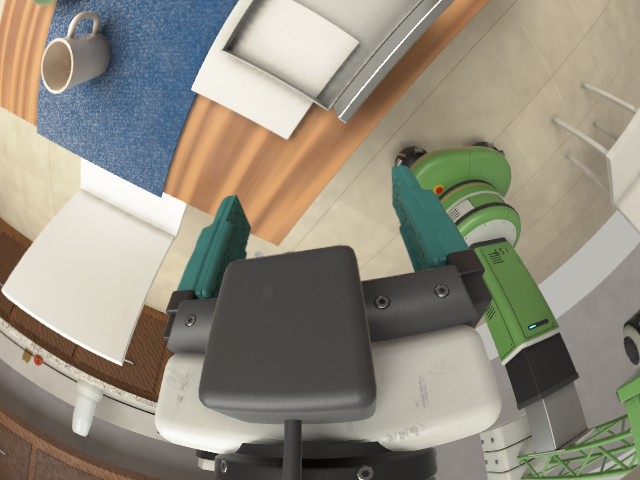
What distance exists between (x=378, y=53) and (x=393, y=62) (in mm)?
46

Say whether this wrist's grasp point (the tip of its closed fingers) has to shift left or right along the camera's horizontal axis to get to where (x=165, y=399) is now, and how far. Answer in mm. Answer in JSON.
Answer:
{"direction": "left", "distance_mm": 41}

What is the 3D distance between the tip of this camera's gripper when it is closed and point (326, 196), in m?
1.15

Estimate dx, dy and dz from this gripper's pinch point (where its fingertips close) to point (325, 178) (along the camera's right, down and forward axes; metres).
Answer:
(0.011, -0.072, 0.244)

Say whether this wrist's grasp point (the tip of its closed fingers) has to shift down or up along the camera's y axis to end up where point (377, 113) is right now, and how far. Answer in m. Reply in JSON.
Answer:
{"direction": "up", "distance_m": 0.154}

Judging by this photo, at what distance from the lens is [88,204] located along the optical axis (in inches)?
24.40

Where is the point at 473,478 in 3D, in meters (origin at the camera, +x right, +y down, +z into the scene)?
(2.744, 4.264, 2.535)

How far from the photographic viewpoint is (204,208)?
0.43m

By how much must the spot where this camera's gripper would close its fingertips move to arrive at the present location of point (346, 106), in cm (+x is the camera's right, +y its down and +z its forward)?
(2.9, -11.0, 7.9)

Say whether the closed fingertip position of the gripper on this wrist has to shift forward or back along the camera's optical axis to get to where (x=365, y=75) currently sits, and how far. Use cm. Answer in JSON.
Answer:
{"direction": "forward", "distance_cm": 7.3}

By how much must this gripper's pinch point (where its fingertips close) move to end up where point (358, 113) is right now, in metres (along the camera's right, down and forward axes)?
(0.057, -0.152, 0.172)

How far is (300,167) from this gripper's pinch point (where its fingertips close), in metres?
0.25

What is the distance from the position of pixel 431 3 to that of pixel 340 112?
16.3 cm

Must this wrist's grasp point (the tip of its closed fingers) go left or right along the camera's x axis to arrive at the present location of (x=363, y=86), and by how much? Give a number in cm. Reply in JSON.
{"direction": "right", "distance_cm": 4.6}

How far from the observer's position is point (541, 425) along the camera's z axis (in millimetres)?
380

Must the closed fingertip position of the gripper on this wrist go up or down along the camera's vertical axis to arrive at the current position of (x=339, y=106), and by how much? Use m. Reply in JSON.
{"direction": "up", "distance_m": 0.123}

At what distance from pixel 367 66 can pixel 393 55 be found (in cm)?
5.1

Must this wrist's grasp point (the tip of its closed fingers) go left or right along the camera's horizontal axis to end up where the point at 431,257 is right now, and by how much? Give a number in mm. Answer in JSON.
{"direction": "right", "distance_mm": 44}

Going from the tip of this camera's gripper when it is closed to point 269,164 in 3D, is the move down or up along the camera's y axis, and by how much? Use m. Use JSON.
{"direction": "up", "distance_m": 0.091}

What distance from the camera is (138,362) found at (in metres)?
1.59
